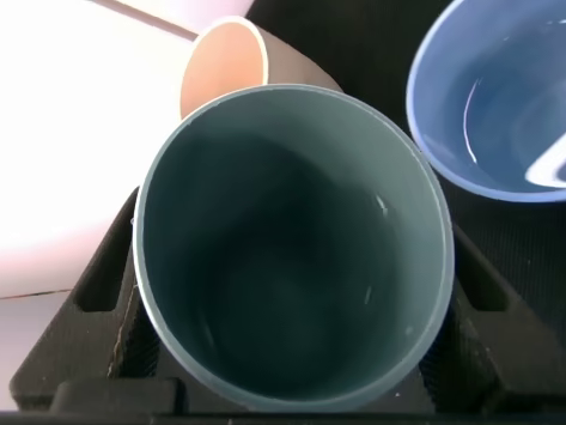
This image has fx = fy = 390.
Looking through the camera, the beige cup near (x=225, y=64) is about 24.3 cm away.
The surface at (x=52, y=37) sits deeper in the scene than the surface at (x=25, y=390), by 22.3 cm.
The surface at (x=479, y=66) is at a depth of 16.7 cm.
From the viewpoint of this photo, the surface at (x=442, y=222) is 8.3 cm away.
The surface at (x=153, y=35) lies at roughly 32.3 cm from the camera.
